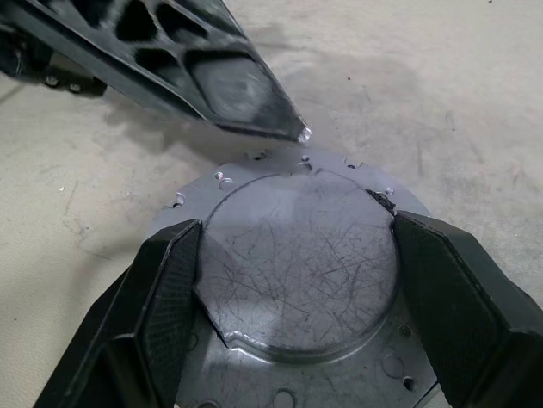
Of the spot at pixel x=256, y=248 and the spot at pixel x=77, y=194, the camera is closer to the spot at pixel x=256, y=248.
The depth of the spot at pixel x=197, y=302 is 9 cm.
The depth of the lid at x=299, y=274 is 9 cm.
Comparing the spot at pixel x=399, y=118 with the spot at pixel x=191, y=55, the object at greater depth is the spot at pixel x=399, y=118.
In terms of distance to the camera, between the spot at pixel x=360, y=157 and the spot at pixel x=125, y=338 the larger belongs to the spot at pixel x=360, y=157.
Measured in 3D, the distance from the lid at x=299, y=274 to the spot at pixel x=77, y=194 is 10 cm.
